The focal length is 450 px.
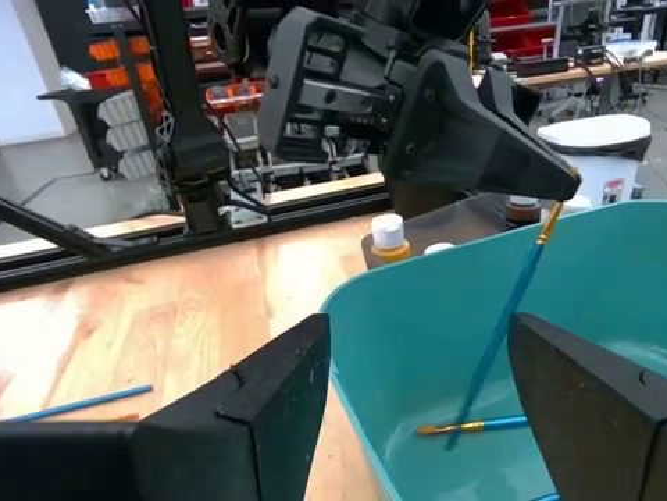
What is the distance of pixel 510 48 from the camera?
3.63m

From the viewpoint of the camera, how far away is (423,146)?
0.668ft

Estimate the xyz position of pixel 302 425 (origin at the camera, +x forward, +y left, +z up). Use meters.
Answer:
(0.081, 0.005, -0.031)

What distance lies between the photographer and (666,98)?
4.42 m

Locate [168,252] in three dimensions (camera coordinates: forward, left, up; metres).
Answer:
(0.619, 0.217, -0.003)

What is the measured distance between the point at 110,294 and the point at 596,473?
56.8 centimetres

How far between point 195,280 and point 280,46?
42.0 cm

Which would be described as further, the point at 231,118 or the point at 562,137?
the point at 231,118

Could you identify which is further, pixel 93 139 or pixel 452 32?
pixel 93 139

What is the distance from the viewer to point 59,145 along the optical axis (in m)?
4.66

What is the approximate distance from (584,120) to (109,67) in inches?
89.93

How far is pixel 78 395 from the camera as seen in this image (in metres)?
0.39

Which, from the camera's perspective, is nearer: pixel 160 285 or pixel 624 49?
pixel 160 285

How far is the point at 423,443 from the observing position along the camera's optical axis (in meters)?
0.29

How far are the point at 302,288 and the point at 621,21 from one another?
536.4cm

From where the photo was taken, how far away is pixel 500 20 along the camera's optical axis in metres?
3.56

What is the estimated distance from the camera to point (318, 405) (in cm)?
9.3

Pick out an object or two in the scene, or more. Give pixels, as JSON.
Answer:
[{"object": "thin blue brush", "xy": [505, 313]}]
